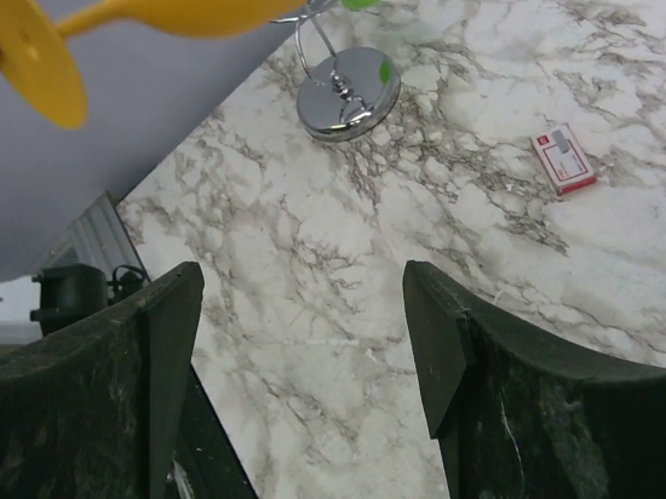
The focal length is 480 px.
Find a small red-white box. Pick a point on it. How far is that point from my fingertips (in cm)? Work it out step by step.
Where the fingertips would meet: at (302, 269), depth ≈ 14.9 cm
Small red-white box: at (566, 162), depth ≈ 46.1 cm
Forward = object depth - fingertip depth = 46.1 - 14.9 = 31.2 cm
Right of the fingertips ≈ 24.2 cm
Down from the fingertips ≈ -6.5 cm
Distance = √(forward² + right² + down²) = √(31.2² + 24.2² + (-6.5)²) = 40.0 cm
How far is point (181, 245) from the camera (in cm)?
66.8
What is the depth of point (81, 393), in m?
0.072
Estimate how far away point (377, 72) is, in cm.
62.4
